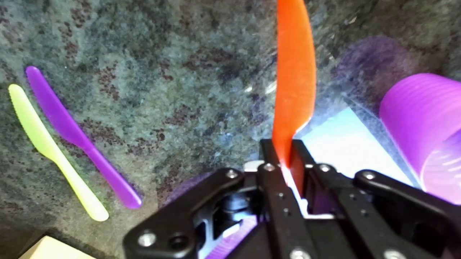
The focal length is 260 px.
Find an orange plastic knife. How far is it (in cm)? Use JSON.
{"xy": [295, 64], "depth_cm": 14.6}
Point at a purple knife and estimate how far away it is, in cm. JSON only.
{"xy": [84, 142], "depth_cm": 25.5}
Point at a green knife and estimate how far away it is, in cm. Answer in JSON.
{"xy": [50, 150], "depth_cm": 26.1}
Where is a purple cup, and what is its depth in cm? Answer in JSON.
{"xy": [407, 118], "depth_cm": 19.2}
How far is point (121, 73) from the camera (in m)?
0.221
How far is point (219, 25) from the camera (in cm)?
20.0
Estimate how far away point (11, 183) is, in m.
0.289
